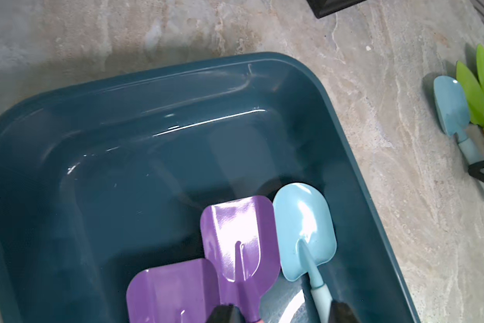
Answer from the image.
If the goal is to move the gripper toward the light blue shovel at (306, 237), is the correct sideways direction left or right? right
gripper close to the purple shovel at (236, 225): should it move right or left to back off? right
